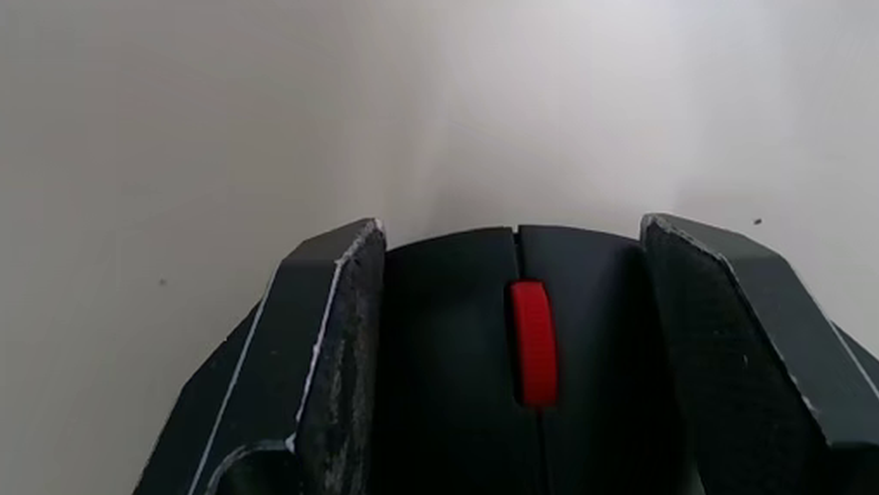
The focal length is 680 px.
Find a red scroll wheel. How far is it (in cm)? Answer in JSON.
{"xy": [533, 340], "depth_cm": 8.6}
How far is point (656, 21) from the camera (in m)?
0.122
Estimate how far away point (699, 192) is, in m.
0.114
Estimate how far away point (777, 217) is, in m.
0.113
